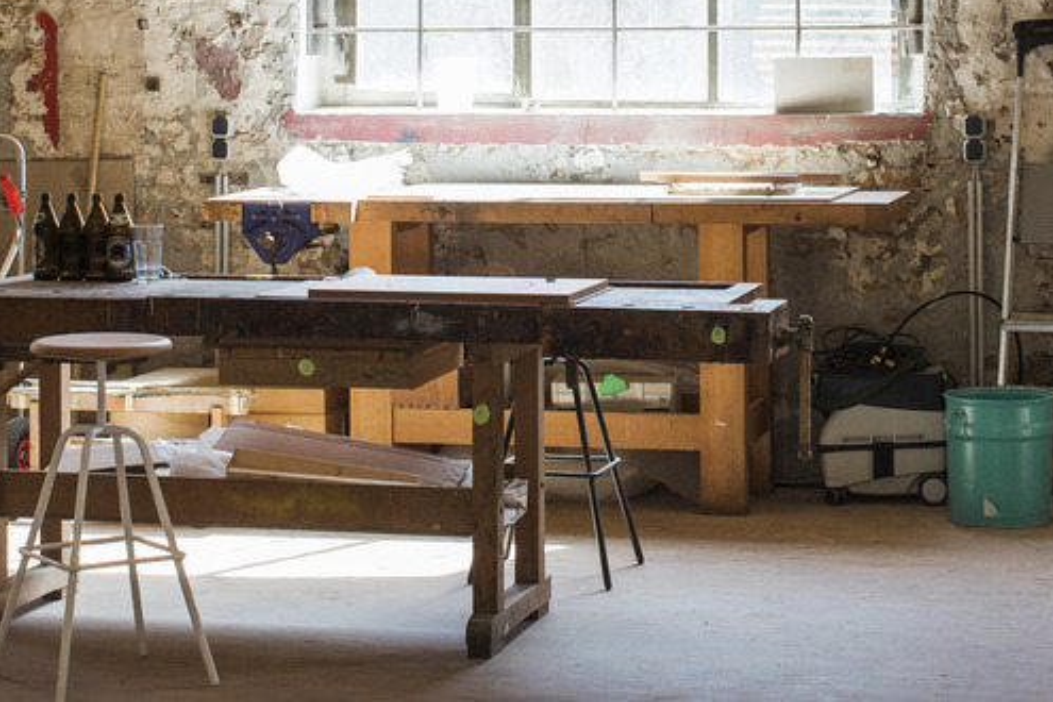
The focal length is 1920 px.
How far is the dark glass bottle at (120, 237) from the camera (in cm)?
484.8
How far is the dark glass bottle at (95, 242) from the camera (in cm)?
491.4
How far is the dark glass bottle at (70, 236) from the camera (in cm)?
493.0
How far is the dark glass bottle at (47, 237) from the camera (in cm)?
503.1
